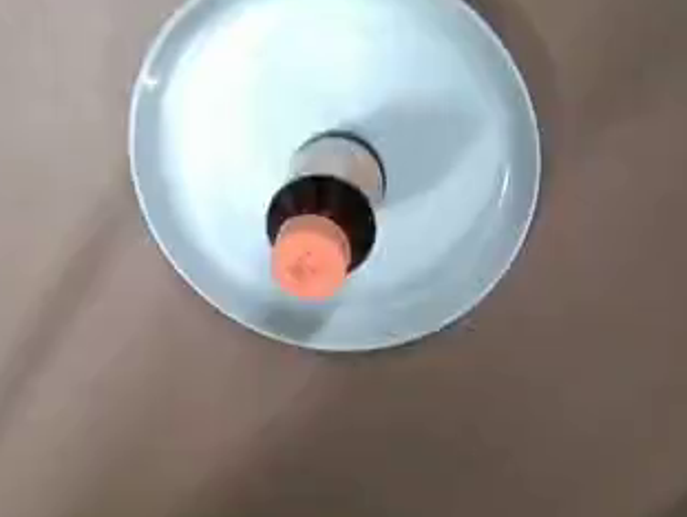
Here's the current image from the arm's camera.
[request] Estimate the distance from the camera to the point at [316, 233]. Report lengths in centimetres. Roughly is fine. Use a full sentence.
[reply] The picture puts the point at [316, 233] at a depth of 32 cm.
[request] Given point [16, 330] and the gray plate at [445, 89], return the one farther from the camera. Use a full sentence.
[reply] Measured from the camera, the farther of point [16, 330] and the gray plate at [445, 89] is point [16, 330].
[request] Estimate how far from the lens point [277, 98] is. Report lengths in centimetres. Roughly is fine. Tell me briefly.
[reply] The camera sees point [277, 98] at a depth of 39 cm.
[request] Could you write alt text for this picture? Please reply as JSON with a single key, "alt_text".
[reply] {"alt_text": "View from above of a dark bottle with an orange cap and a pale label, set on a round white plate on a brown surface."}
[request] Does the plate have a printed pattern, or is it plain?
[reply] The plate is plain and glossy, with no printed pattern visible.
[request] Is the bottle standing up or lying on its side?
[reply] The bottle is standing upright.
